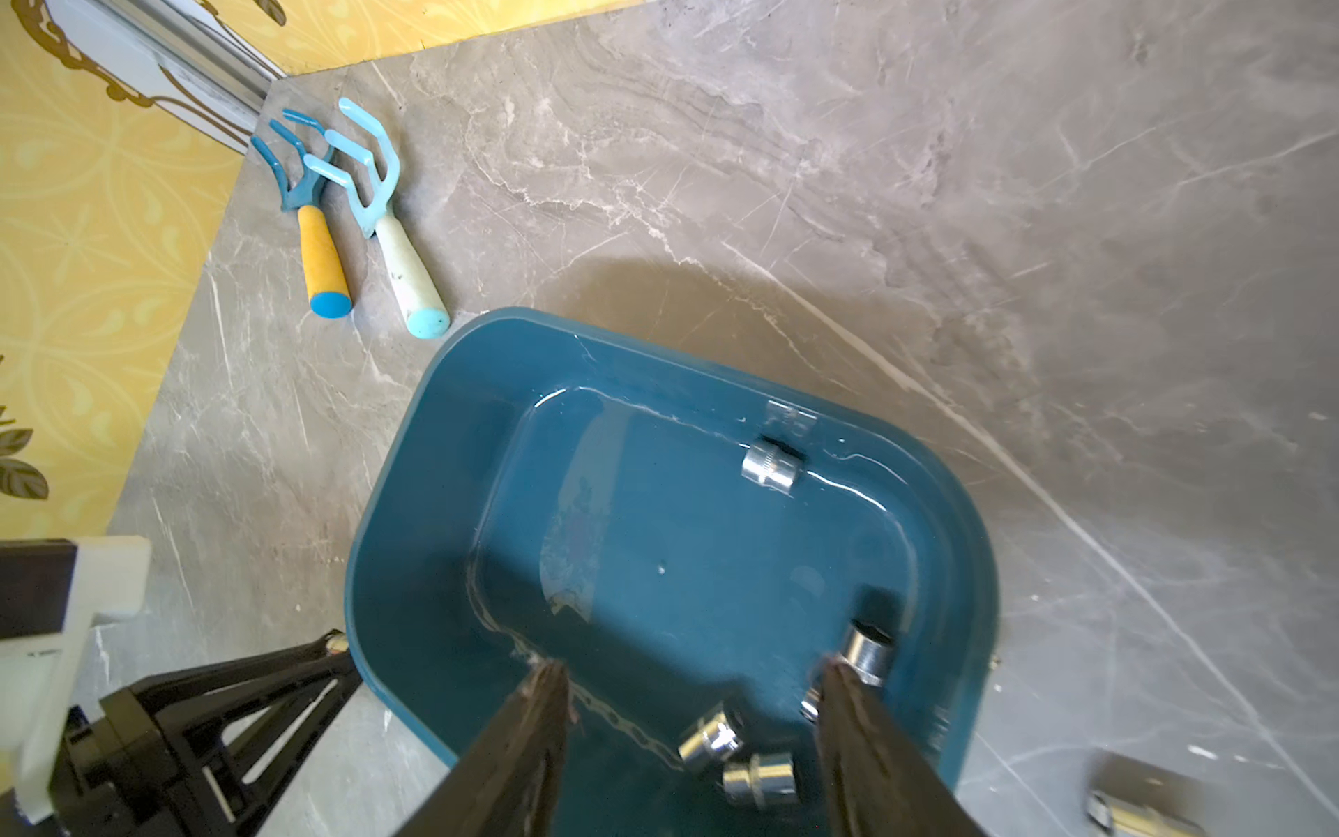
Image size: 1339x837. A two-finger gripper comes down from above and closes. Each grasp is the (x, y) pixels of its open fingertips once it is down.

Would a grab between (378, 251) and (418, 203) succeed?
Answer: Yes

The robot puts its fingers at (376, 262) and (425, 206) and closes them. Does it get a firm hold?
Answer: Yes

